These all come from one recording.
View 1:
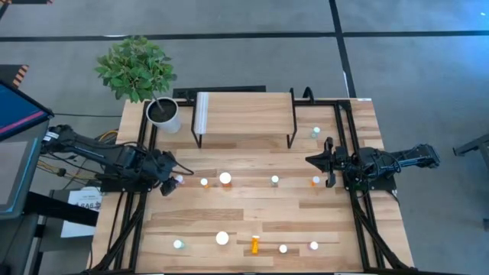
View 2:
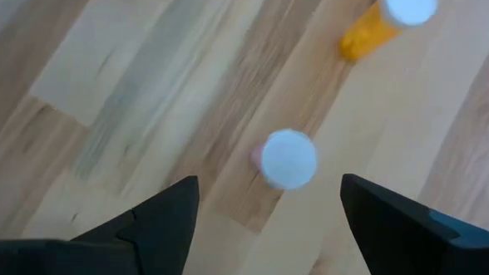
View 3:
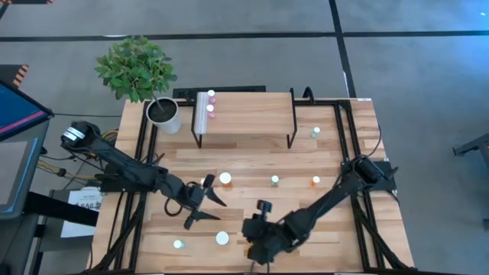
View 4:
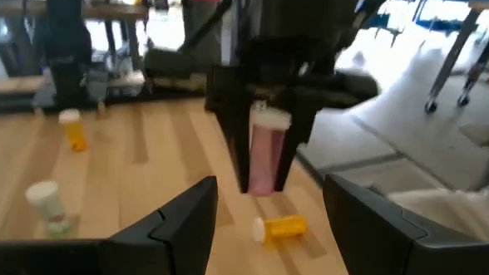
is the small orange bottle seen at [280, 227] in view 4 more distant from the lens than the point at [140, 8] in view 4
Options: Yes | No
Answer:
No
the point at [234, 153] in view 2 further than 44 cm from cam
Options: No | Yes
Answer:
No
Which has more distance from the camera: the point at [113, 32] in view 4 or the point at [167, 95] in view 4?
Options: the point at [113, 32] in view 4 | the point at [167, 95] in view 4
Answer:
the point at [113, 32] in view 4
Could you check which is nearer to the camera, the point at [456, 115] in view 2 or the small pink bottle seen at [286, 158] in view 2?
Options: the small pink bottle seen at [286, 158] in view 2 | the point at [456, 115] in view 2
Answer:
the small pink bottle seen at [286, 158] in view 2
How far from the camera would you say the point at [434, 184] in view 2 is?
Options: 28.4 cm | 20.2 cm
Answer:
20.2 cm
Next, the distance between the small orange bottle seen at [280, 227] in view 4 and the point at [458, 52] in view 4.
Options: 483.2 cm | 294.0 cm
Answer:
294.0 cm
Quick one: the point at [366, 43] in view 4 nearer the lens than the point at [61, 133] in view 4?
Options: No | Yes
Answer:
No
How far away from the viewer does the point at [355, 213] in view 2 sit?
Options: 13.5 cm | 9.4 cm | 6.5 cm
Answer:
9.4 cm
